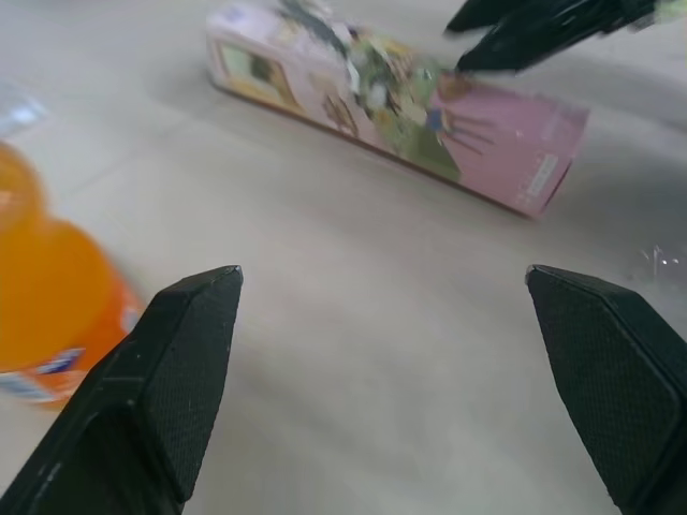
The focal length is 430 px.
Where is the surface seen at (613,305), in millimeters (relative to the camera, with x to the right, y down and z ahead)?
(46, 8, 71)

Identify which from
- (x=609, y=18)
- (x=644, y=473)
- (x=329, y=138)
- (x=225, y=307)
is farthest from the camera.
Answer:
(x=329, y=138)

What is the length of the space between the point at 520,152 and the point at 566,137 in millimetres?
25

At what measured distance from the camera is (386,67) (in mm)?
254

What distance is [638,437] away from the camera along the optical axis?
0.205ft

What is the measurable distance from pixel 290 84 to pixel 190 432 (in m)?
0.268

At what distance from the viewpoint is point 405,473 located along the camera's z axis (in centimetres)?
16.6

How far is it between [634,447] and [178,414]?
2.75 inches

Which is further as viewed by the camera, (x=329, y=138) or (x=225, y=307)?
(x=329, y=138)

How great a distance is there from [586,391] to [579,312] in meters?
0.014

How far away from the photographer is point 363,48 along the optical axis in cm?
26.1

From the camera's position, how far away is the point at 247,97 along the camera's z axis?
0.331 metres

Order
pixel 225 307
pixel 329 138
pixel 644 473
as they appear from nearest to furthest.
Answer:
1. pixel 644 473
2. pixel 225 307
3. pixel 329 138

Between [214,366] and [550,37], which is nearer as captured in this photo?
[214,366]

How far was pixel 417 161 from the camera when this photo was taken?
276 mm

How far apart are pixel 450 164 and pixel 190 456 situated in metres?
0.232

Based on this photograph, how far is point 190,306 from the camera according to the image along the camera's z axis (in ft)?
0.237

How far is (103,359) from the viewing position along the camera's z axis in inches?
2.49

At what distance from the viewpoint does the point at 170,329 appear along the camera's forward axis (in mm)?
67

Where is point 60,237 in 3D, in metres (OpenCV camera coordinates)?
(-0.092, -0.007, 0.137)

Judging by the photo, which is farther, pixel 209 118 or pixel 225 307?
pixel 209 118

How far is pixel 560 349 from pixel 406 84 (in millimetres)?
204

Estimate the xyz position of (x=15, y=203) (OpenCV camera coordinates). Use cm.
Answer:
(-9.1, -1.5, 11.6)
